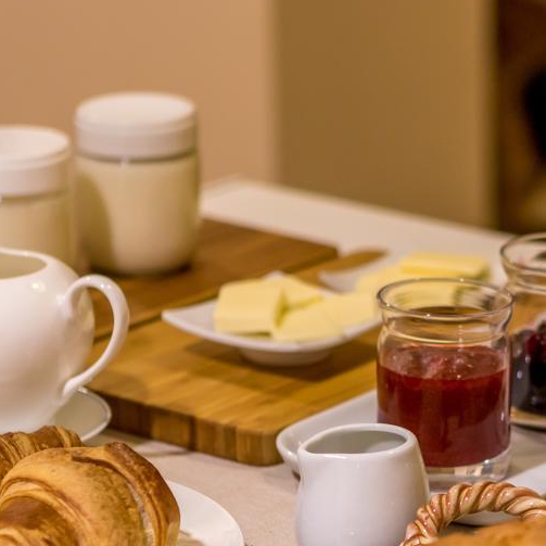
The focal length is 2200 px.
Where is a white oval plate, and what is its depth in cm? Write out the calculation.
Location: (259, 344)
Endpoints: (162, 317), (380, 324)
Size in the image = sqrt((380 - 162)**2 + (324 - 317)**2) = 218 px
True size ~ 11.6 cm
Depth = focal length * true size / size in the image = 2200 * 11.6 / 218 = 117.1 cm
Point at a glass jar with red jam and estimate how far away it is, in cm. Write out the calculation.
Location: (446, 373)
Endpoints: (429, 278), (467, 481)
Size in the image = sqrt((467 - 429)**2 + (481 - 278)**2) = 207 px
True size ~ 9.7 cm
Depth = focal length * true size / size in the image = 2200 * 9.7 / 207 = 103.1 cm
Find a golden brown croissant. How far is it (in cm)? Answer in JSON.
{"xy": [65, 541], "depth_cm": 87.8}
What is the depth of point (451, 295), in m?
1.083
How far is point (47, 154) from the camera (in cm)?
123.6
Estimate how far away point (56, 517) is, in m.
0.887
